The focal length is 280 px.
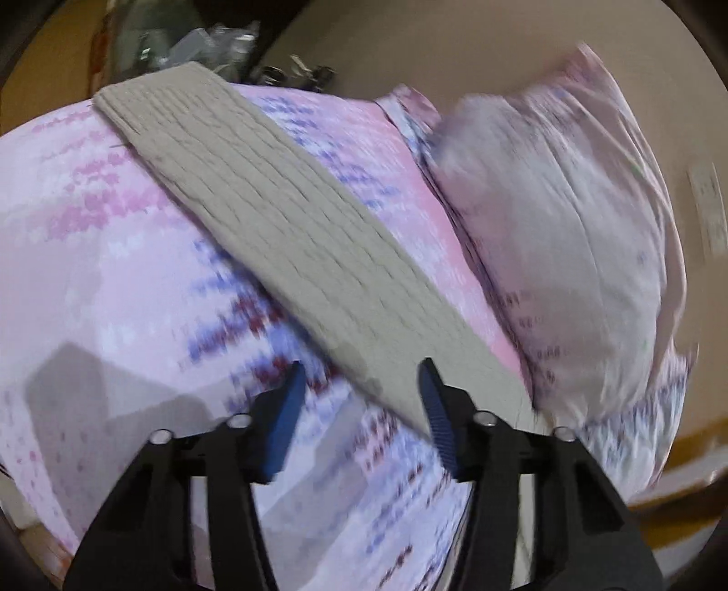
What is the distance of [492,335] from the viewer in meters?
0.300

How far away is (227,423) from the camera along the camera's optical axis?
0.069 meters

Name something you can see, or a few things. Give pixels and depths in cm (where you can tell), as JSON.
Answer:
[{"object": "sweater", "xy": [282, 227], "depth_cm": 12.5}, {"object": "sheet", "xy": [114, 254]}]

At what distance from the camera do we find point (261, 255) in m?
0.114

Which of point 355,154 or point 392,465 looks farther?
point 355,154

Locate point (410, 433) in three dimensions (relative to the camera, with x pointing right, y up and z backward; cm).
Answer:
(3.0, -8.7, -16.2)

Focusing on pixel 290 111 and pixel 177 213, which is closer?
pixel 177 213

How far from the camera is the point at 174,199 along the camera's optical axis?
97 mm

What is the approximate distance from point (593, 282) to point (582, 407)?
222mm

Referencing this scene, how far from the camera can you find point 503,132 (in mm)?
229

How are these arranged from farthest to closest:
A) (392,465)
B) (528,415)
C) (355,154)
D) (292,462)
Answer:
(528,415), (355,154), (392,465), (292,462)

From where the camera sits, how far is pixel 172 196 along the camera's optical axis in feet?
0.314

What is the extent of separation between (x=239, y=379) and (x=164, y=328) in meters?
0.036

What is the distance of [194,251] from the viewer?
3.97 inches

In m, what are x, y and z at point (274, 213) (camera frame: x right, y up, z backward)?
(-0.042, 0.038, -0.123)

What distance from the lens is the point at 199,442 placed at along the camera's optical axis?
0.203 ft

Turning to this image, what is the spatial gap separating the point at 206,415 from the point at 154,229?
0.251 ft

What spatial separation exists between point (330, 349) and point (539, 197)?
250 millimetres
